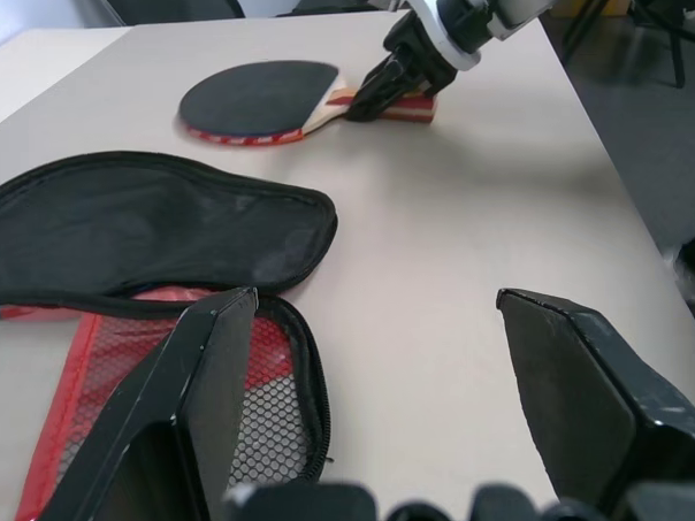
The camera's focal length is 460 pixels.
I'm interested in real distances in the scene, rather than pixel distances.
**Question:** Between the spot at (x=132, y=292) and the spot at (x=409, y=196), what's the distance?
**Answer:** 206 millimeters

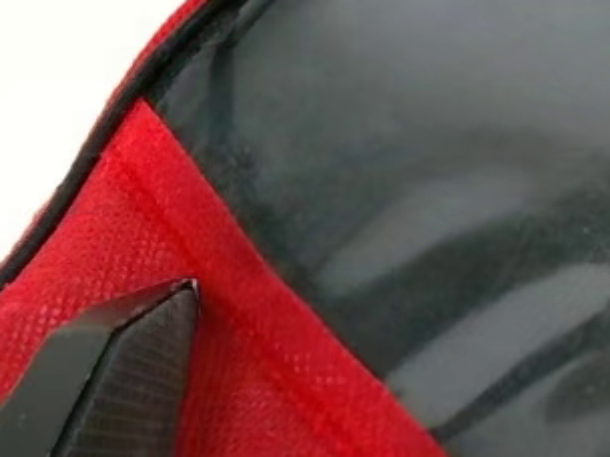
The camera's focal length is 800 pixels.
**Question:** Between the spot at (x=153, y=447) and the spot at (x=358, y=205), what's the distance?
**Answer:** 44 millimeters

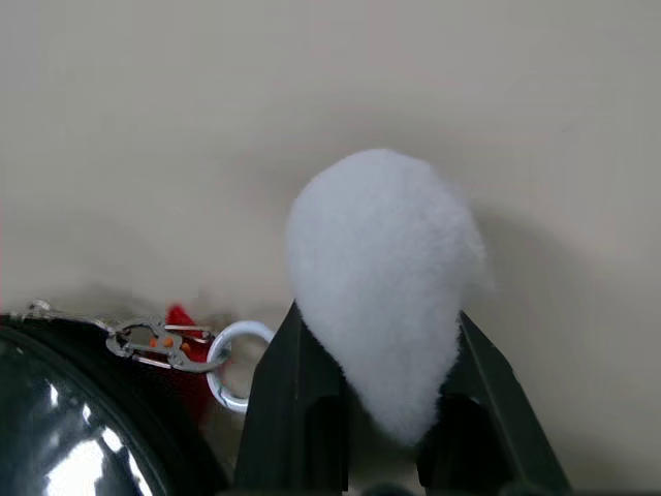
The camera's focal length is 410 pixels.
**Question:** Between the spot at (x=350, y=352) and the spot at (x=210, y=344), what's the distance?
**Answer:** 61 millimeters

